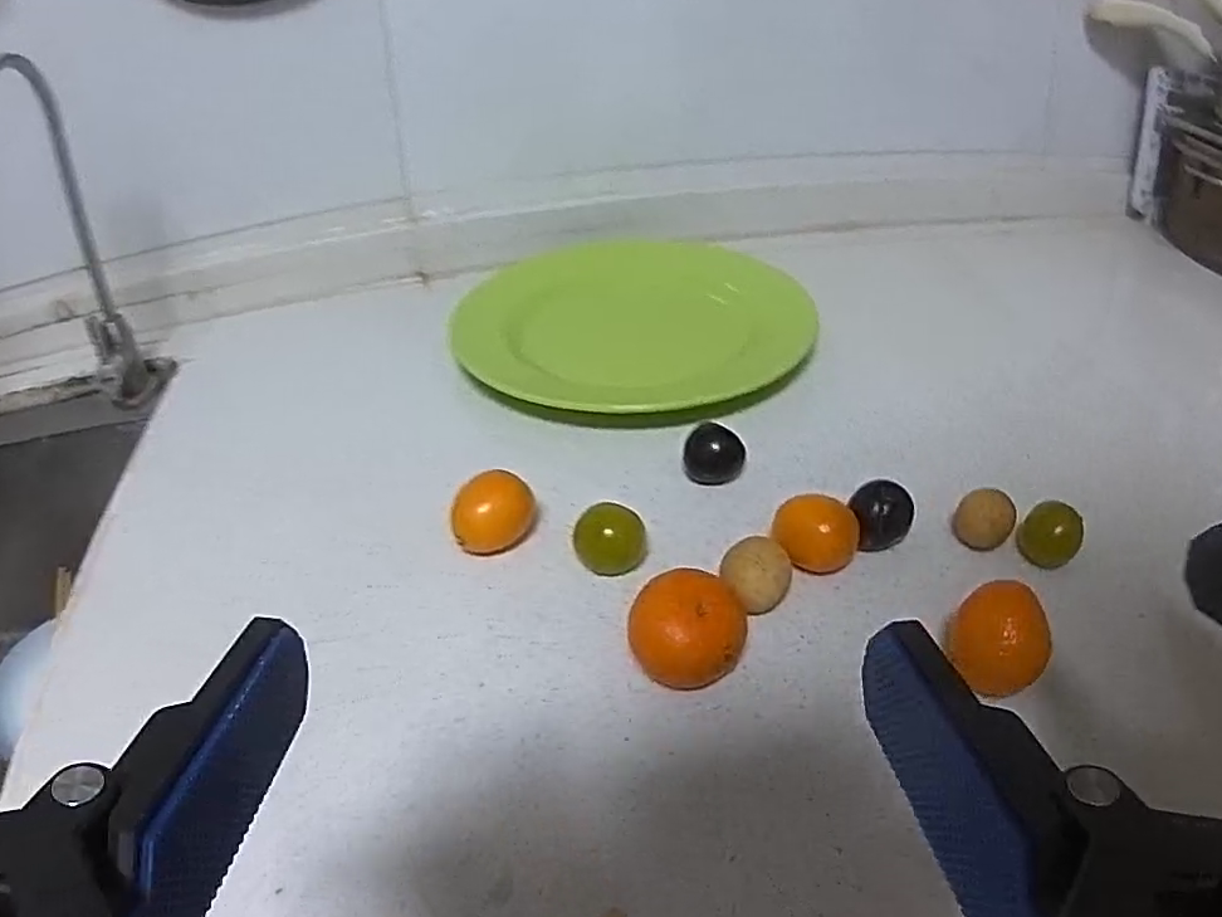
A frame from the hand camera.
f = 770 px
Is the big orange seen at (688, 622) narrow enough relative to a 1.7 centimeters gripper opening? No.
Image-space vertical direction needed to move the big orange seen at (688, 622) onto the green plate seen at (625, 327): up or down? up
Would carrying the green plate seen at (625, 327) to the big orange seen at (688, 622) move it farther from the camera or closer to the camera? closer
